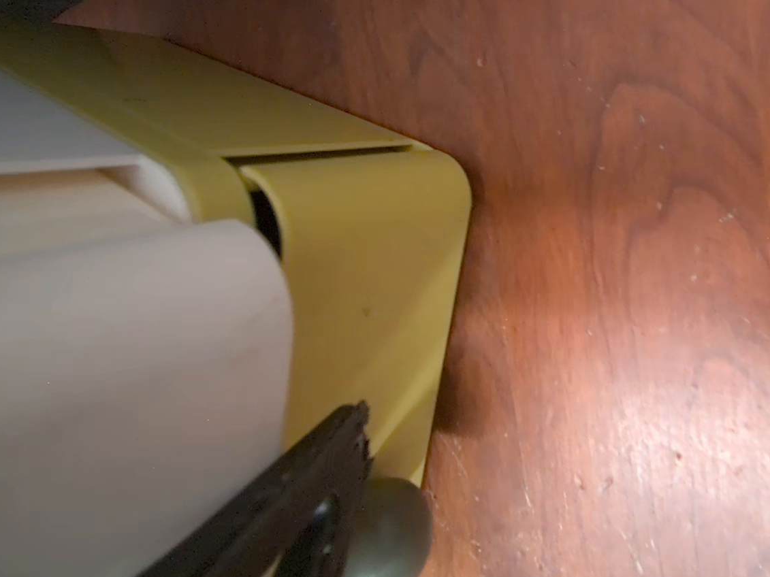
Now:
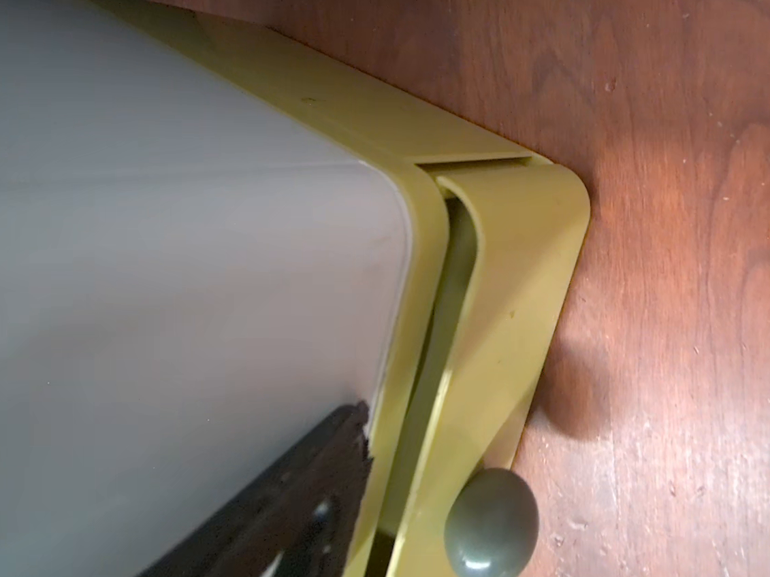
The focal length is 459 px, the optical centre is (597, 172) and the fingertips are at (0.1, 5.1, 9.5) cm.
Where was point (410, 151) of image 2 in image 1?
[230, 142]
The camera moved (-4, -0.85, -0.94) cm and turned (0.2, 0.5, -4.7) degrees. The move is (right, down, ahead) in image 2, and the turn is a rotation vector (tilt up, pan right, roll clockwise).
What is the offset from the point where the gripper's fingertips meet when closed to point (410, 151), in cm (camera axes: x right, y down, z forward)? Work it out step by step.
In image 1: (230, 142)
Lens distortion: small
With the camera's turn undone = (230, 142) rotated by (-0.2, -0.5, 4.7) degrees = (227, 113)
Disparity in x = 227 - 410 = -183 px
Pixels from centre = 227 - 597 = -370 px
Depth = (focal length * move right - pixels from centre * move ahead) / disparity = (459 * (-4) - (-370) * (-0.94)) / (-183) = (-1836 - 347.8) / (-183) = -2183.8 / (-183) = 11.9 cm
Right of the camera = (x - centre x) * depth / focal length = (410 - 597) * 11.9 / 459 = -4.8 cm
Down from the camera = (y - centre y) * depth / focal length = (151 - 172) * 11.9 / 459 = -0.5 cm
Offset = (right, down, depth) - fingertips = (-4.8, -0.5, 11.9) - (0.1, 5.1, 9.5) = (-4.9, -5.6, 2.4) cm
Between the fingers? no
